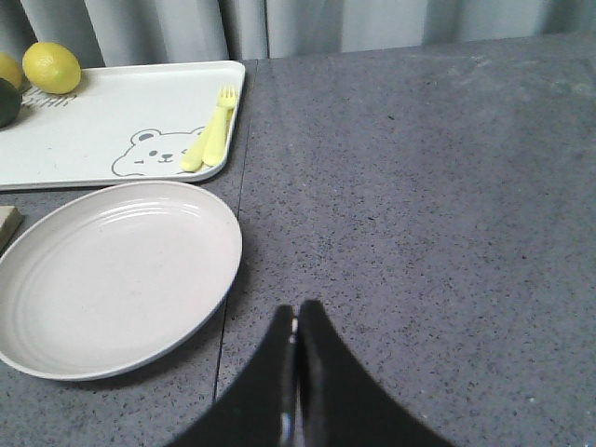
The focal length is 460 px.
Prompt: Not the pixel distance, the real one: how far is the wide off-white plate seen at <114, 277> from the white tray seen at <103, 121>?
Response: approximately 0.271 m

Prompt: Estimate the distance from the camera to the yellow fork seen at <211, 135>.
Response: approximately 0.516 m

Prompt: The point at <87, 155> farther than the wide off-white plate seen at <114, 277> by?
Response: approximately 0.139 m

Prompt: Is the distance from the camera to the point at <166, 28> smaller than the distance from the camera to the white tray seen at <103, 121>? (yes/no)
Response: no

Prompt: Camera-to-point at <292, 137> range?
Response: approximately 0.524 m

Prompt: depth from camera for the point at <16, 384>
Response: approximately 0.321 m

